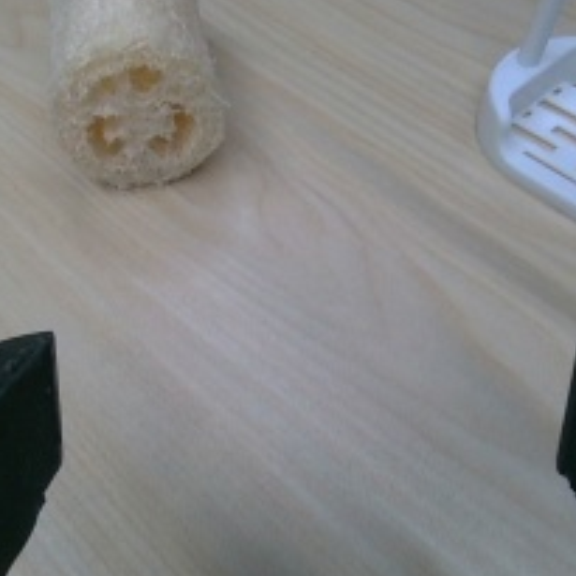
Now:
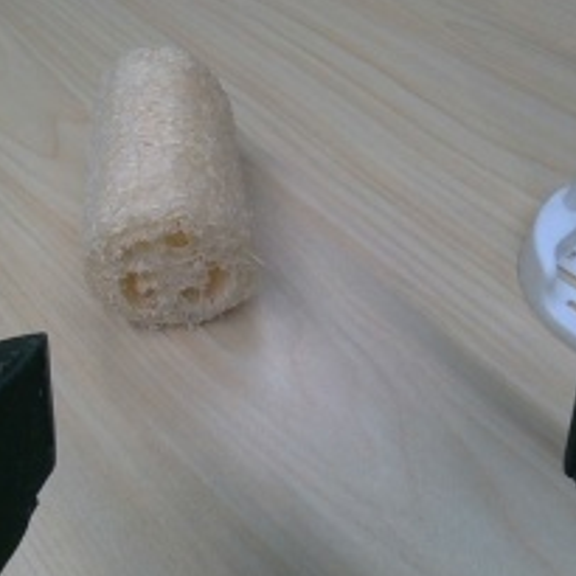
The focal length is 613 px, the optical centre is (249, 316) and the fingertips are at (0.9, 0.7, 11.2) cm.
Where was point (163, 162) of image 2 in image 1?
[125, 3]
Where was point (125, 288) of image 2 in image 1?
[92, 136]
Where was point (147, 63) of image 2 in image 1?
out of view
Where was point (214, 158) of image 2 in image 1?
[176, 6]
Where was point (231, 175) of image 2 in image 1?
[193, 25]
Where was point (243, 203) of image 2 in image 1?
[205, 50]
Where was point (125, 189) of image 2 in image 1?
[88, 27]
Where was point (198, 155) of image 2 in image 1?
[159, 0]
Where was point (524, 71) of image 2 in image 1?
out of view
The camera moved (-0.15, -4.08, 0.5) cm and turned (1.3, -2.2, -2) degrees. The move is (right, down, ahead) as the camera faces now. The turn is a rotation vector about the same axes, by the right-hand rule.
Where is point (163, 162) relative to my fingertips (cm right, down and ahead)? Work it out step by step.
Same point in image 1: (125, 3)
Lens distortion: small
Corrected for the turn = (125, 3) rotated by (-1.3, 2.2, 2) degrees = (161, 19)
Parallax in y = 19 − 162 = -143 px
Pixels from centre = 19 − 316 = -297 px
Depth = (focal length × move down − pixels from centre × move ahead) ÷ parallax = (613 × (-4.08) − (-297) × 0.5) ÷ (-143) = (-2501.04 − (-148.5)) ÷ (-143) = -2352.54 ÷ (-143) = 16.5 cm
Right of the camera = (x − centre x) × depth ÷ focal length = (163 − 249) × 16.5 ÷ 613 = -2.3 cm
Down from the camera = (y − centre y) × depth ÷ focal length = (162 − 316) × 16.5 ÷ 613 = -4.1 cm
From the fingertips = (right, down, depth) − fingertips = (-2.3, -4.1, 16.5) − (0.9, 0.7, 11.2) = (-3.2, -4.8, 5.3) cm
Is that point where the fingertips would close? no
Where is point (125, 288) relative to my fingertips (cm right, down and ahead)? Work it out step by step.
Same point in image 1: (92, 136)
Lens distortion: small
Corrected for the turn = (92, 136) rotated by (-1.3, 2.2, 2) degrees = (124, 148)
Parallax in y = 148 − 288 = -140 px
Pixels from centre = 148 − 316 = -168 px
Depth = (focal length × move down − pixels from centre × move ahead) ÷ parallax = (613 × (-4.08) − (-168) × 0.5) ÷ (-140) = (-2501.04 − (-84)) ÷ (-140) = -2417.04 ÷ (-140) = 17.3 cm
Right of the camera = (x − centre x) × depth ÷ focal length = (125 − 249) × 17.3 ÷ 613 = -3.5 cm
Down from the camera = (y − centre y) × depth ÷ focal length = (288 − 316) × 17.3 ÷ 613 = -0.8 cm
From the fingertips = (right, down, depth) − fingertips = (-3.5, -0.8, 17.3) − (0.9, 0.7, 11.2) = (-4.4, -1.5, 6.1) cm
Is that point where the fingertips would close? no
